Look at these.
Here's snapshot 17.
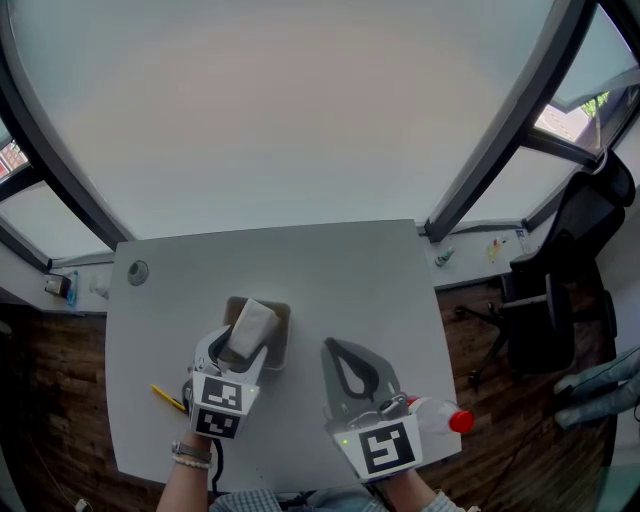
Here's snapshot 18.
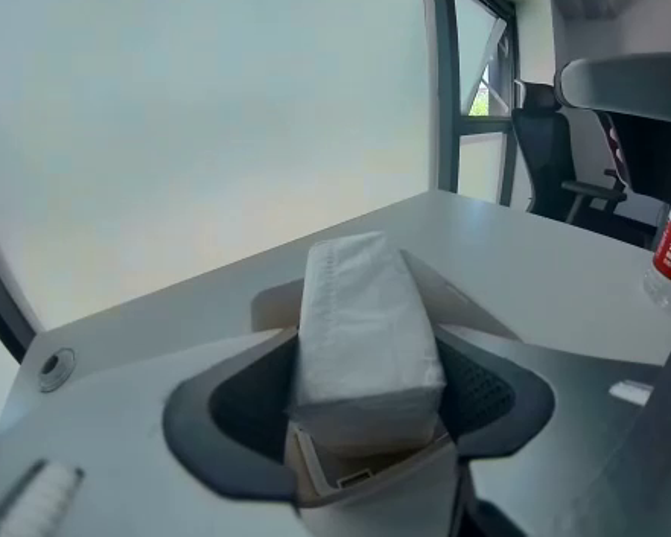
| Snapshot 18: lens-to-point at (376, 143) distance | 762 mm |
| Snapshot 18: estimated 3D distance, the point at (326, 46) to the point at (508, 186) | 1681 mm |
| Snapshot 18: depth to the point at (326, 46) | 506 mm |
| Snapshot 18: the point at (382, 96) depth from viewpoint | 677 mm |
